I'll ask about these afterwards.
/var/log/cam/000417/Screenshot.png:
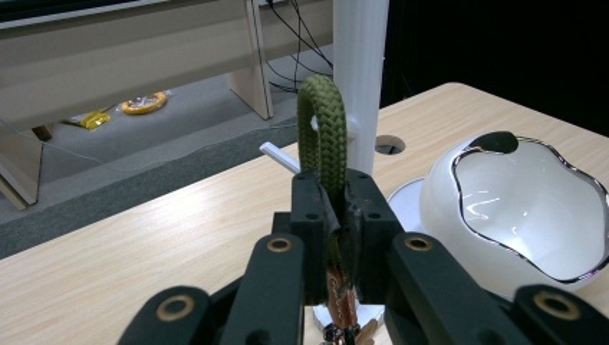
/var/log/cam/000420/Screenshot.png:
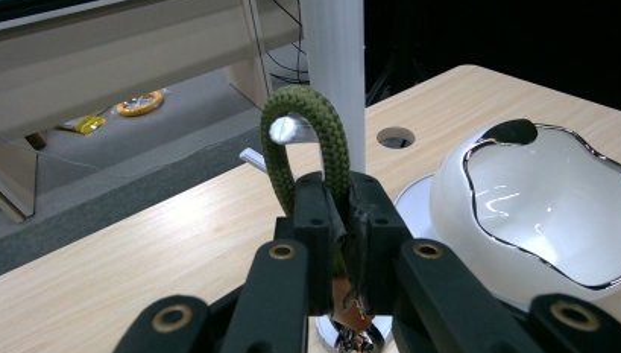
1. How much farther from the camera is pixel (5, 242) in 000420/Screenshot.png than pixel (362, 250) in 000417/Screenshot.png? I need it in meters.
1.181 m
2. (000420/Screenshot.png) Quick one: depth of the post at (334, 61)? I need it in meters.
0.108 m
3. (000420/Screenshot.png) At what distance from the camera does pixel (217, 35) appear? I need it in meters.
1.430 m
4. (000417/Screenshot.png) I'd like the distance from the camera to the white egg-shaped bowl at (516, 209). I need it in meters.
0.290 m
